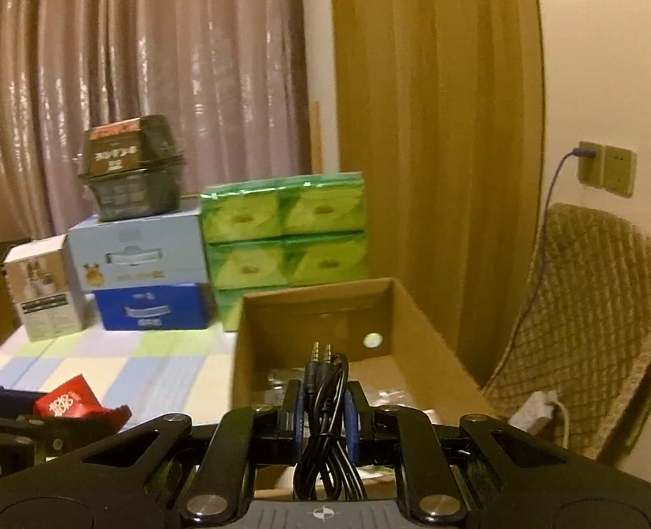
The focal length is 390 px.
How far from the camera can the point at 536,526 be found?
1.75 inches

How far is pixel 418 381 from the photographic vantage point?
48.0 centimetres

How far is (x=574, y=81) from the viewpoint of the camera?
68.5cm

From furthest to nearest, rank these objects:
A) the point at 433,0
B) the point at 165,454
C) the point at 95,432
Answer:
the point at 433,0 > the point at 95,432 > the point at 165,454

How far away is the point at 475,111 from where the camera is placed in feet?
2.646

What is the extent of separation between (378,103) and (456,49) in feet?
0.741

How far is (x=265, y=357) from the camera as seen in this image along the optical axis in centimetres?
56.9

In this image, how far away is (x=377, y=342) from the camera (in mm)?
587

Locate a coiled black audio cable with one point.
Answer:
[324, 406]

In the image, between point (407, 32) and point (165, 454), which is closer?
point (165, 454)

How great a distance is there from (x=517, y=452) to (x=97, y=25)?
6.404ft

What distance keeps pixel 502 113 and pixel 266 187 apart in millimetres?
586

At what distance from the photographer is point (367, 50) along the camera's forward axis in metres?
0.740

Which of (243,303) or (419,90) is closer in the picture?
(243,303)

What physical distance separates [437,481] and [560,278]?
0.838 m

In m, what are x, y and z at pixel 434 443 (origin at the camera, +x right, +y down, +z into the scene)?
(0.023, 0.037, 0.074)

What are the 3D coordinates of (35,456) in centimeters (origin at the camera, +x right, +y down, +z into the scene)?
(-11.6, 7.3, 11.2)

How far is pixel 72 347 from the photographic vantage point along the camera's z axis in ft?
2.135
